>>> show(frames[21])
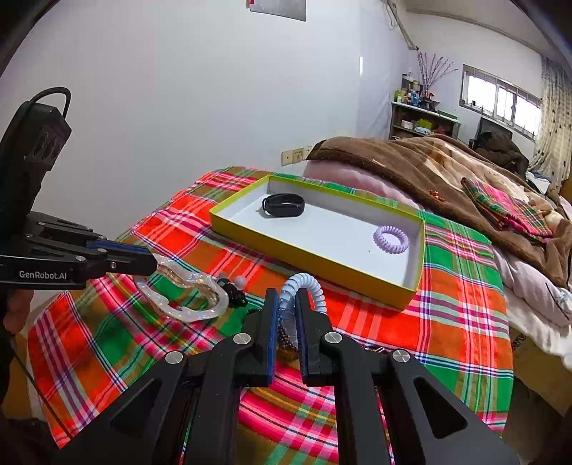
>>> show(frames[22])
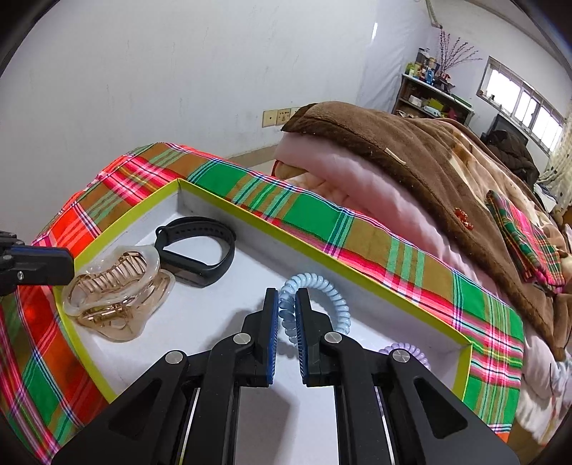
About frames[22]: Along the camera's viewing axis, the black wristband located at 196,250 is 17 cm out.
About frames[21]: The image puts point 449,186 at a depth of 53 cm.
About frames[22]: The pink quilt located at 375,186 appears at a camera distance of 30 cm.
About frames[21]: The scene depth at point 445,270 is 24 cm.
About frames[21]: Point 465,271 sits 24 cm from the camera.
